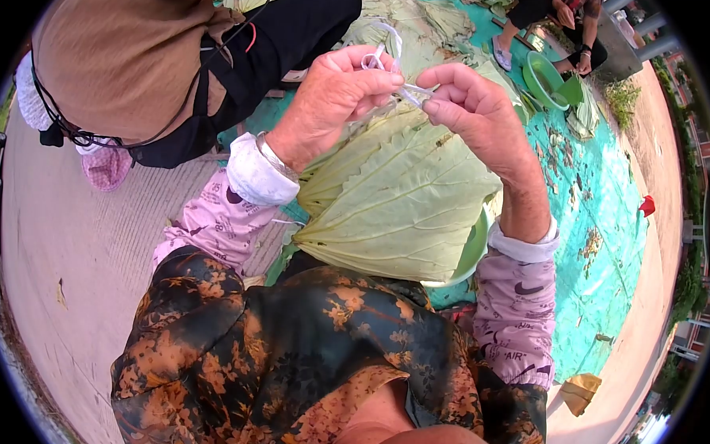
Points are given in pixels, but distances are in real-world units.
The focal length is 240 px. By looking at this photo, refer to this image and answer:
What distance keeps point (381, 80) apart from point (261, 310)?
22.3cm

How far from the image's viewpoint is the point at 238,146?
20.2cm

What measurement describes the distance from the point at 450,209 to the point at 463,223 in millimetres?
63

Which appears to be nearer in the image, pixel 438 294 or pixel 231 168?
pixel 231 168

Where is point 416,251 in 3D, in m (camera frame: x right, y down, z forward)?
(0.097, 0.047, 0.376)

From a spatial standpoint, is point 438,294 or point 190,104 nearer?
point 190,104

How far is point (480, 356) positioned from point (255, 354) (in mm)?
232

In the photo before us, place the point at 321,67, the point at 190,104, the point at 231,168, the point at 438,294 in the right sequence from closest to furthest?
the point at 321,67, the point at 231,168, the point at 190,104, the point at 438,294

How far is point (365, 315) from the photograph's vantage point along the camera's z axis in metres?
0.24

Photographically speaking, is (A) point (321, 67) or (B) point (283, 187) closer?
(A) point (321, 67)

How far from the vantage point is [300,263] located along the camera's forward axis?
437mm

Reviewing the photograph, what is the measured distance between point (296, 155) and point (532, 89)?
1.28 m

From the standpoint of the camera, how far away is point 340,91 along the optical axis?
0.549 ft

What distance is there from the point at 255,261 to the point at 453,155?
2.193 feet

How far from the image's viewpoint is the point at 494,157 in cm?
17.0

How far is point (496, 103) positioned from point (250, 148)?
0.694 feet

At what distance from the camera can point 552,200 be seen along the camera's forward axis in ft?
2.81

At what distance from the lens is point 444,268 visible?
408mm

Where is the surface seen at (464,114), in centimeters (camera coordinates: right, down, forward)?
(9.1, -9.0, 17.4)

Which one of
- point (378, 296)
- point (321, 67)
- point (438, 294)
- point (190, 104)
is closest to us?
point (321, 67)

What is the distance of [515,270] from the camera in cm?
21.7

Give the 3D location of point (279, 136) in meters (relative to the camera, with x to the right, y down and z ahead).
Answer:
(-0.063, -0.072, 0.188)

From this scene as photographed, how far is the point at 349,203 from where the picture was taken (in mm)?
324
